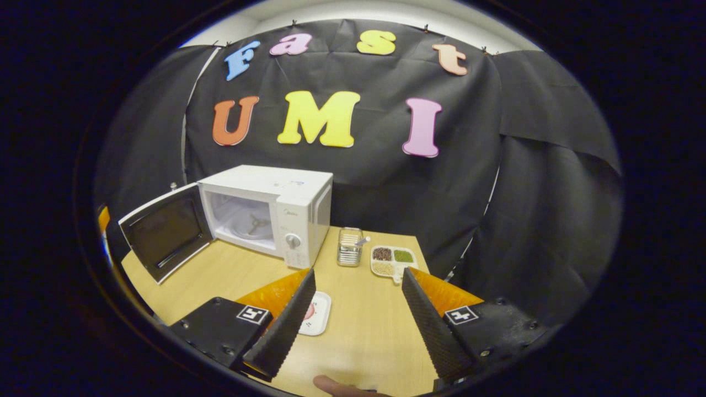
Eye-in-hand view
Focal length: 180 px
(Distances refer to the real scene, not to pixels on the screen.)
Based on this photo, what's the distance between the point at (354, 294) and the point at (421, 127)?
about 74.1cm
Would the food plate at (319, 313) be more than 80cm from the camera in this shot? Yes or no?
no
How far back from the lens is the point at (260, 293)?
about 9.1cm
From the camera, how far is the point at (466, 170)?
about 70.1cm
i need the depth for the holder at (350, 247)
about 57.4cm
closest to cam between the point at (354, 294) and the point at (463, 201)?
the point at (354, 294)
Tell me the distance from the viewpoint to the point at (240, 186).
about 44.0cm
